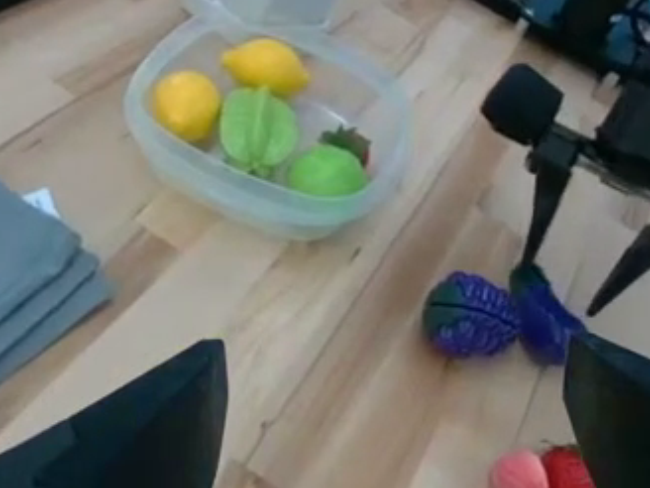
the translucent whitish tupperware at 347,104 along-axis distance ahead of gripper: 424 mm
